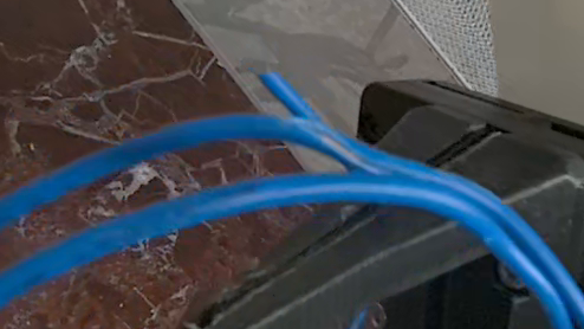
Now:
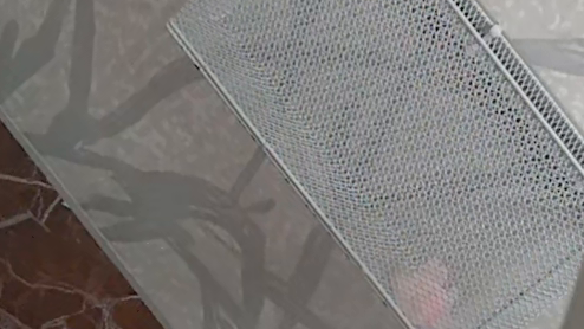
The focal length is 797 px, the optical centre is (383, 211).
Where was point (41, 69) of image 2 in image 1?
out of view
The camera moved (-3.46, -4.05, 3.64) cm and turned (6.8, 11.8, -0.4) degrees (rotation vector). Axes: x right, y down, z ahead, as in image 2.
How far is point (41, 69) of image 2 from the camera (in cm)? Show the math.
In image 1: out of view, so can't triangulate
Estimated depth ~ 77.8 cm
